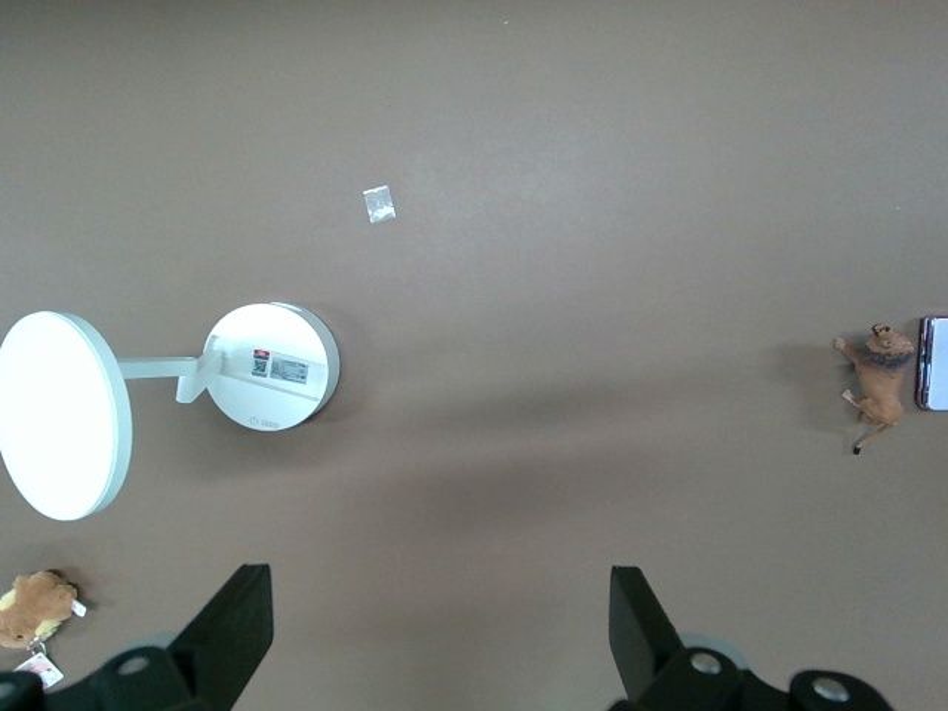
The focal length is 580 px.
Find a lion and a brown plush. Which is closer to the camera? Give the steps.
Lion: at (880, 362), depth ≈ 47.2 cm
Brown plush: at (37, 606), depth ≈ 56.9 cm
Depths: 47.2 < 56.9
Closer: lion
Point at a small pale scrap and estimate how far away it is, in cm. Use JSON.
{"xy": [379, 206], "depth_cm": 52.7}
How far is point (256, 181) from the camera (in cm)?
52.9
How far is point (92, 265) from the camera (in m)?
0.55
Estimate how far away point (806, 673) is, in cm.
10.0
